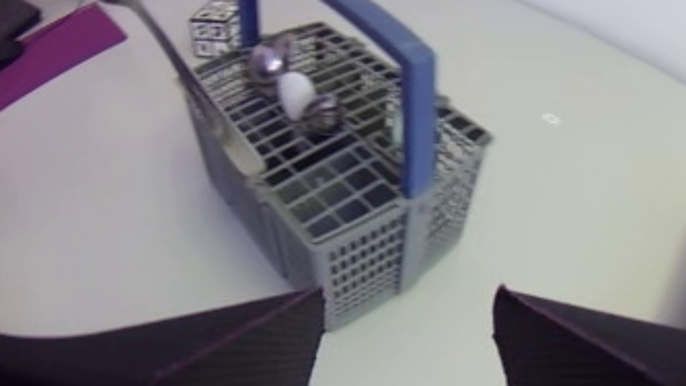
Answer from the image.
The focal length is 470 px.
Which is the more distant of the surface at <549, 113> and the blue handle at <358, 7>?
surface at <549, 113>
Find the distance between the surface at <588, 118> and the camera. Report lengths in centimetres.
50.1
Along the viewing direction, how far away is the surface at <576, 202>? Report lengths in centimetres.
41.5
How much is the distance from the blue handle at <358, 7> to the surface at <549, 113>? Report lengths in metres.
0.361
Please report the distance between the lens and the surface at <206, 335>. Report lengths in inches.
2.8
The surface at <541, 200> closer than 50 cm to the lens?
Yes.
